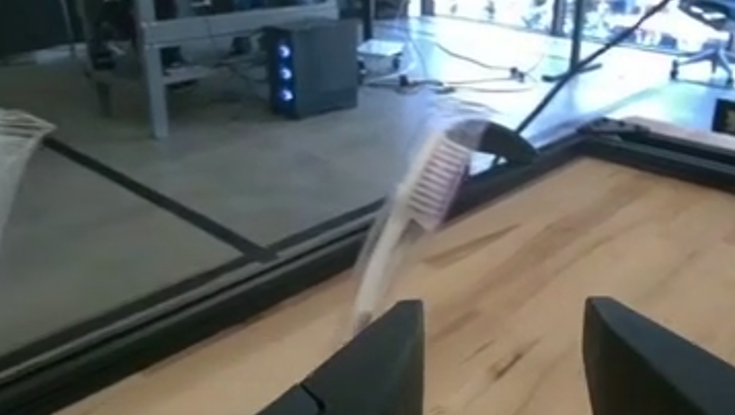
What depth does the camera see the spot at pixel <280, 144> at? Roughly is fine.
approximately 138 in
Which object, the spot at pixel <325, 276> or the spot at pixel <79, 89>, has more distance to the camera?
the spot at pixel <79, 89>
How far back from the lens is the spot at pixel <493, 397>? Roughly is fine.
approximately 14 in
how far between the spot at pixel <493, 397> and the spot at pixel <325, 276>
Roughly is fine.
approximately 6 in
